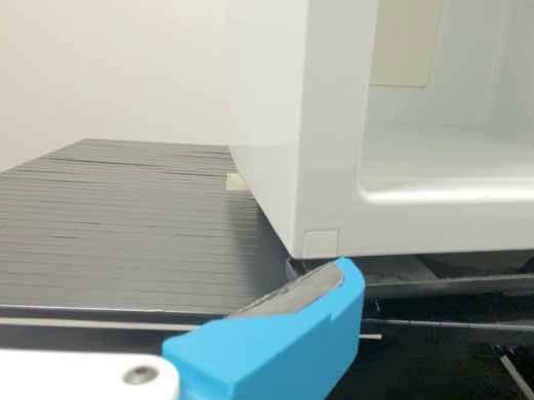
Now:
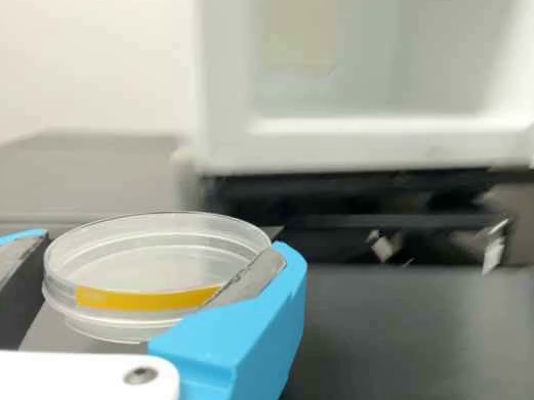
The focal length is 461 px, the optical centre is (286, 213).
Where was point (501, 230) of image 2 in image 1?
out of view
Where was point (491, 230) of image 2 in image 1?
out of view
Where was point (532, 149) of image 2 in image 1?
out of view
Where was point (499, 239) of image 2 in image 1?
out of view
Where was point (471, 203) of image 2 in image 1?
out of view
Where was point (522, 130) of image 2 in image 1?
out of view
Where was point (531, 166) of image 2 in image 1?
out of view
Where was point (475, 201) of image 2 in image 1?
out of view
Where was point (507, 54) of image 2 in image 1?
out of view
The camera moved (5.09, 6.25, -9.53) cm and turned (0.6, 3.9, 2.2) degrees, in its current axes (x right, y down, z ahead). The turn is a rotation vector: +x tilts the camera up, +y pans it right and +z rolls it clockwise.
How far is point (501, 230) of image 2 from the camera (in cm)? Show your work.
Same point in image 1: out of view, so can't triangulate
Depth ≈ 40.6 cm
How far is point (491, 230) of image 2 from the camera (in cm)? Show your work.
Same point in image 1: out of view, so can't triangulate
Depth ≈ 40.5 cm
